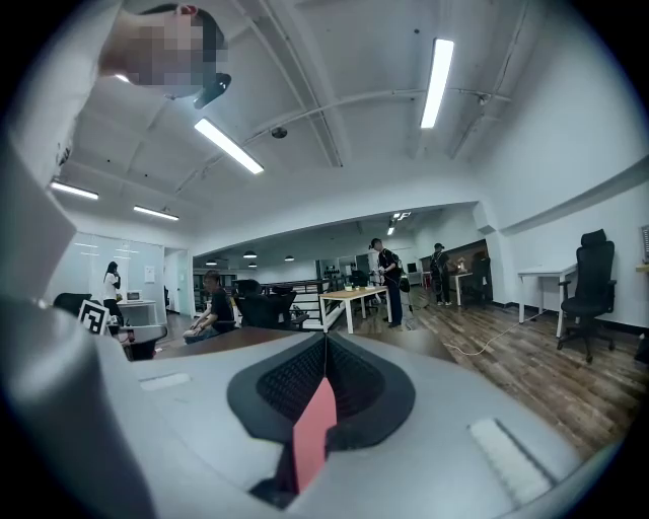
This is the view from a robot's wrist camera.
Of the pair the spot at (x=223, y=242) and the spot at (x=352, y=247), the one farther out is the spot at (x=352, y=247).
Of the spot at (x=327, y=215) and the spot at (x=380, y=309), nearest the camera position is the spot at (x=327, y=215).
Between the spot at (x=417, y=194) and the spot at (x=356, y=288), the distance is 2.1 meters.
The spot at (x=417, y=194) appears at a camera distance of 2.5 meters.
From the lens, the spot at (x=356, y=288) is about 2.9 meters away.
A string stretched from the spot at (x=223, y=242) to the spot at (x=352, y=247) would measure 4.0 meters.
